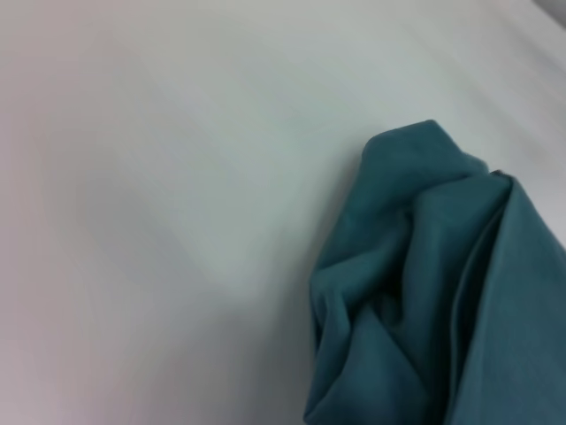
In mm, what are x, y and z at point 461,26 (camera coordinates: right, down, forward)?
(188, -195, 557)

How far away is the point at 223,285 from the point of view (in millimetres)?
255

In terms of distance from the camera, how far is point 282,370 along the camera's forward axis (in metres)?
0.239

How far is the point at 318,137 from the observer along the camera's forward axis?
1.152 feet

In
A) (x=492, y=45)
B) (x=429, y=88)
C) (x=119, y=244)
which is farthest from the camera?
(x=492, y=45)

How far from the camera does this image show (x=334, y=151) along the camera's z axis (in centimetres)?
34.8

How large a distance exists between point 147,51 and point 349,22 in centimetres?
20.3

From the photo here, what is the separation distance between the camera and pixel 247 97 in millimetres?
348

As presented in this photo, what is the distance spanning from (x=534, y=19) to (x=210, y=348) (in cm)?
62.2

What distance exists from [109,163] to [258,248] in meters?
0.086

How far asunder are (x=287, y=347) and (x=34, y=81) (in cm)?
18.8

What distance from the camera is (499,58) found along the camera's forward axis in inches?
21.50

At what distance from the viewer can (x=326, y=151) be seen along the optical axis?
34.5 cm

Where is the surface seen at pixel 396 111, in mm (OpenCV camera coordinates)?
(90, -79, 408)

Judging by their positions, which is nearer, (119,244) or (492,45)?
(119,244)

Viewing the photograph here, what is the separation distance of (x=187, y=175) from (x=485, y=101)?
309 millimetres

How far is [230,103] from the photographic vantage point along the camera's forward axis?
338mm

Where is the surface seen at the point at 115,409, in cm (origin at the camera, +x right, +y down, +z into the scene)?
(-6.0, 7.2, 20.1)

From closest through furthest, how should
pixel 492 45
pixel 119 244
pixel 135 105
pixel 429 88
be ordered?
pixel 119 244 < pixel 135 105 < pixel 429 88 < pixel 492 45

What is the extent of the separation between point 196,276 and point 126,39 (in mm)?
169

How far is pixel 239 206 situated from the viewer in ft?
0.949

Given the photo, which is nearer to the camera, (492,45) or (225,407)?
(225,407)
